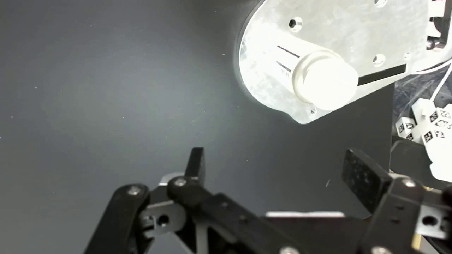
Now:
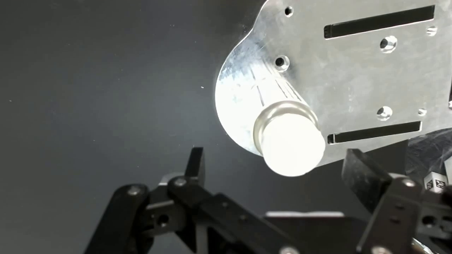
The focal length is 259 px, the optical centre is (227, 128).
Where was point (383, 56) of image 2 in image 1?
[377, 10]
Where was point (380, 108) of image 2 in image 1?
[375, 56]
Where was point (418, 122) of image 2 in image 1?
[404, 64]
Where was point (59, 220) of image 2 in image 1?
[93, 200]
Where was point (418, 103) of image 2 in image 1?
[404, 49]
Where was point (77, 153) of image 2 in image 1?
[107, 132]
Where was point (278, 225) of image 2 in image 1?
on the gripper
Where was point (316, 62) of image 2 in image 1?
[324, 20]
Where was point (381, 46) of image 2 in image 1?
[375, 1]
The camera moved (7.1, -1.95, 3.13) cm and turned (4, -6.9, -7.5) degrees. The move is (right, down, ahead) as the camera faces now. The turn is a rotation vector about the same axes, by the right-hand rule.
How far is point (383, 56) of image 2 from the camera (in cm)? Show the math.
Match in image 1: (377, 10)
Lens distortion: small
With the camera's turn undone = (377, 10) rotated by (-4, 6.9, 7.5) degrees = (431, 46)
Parallax in x = 431 - 383 = 48 px
Pixels from centre = 431 - 227 = 204 px
Depth = (focal length * move right - pixels from centre * move ahead) / parallax = (259 * 7.1 - 204 * 3.13) / 48 = (1838.9 - 638.52) / 48 = 1200.38 / 48 = 25.0 cm
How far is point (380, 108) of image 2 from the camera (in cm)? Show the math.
Match in image 1: (375, 56)
Lens distortion: small
With the camera's turn undone = (375, 56) rotated by (-4, 6.9, 7.5) degrees = (425, 93)
Parallax in x = 425 - 380 = 45 px
Pixels from centre = 425 - 227 = 198 px
Depth = (focal length * move right - pixels from centre * move ahead) / parallax = (259 * 7.1 - 198 * 3.13) / 45 = (1838.9 - 619.74) / 45 = 1219.16 / 45 = 27.1 cm
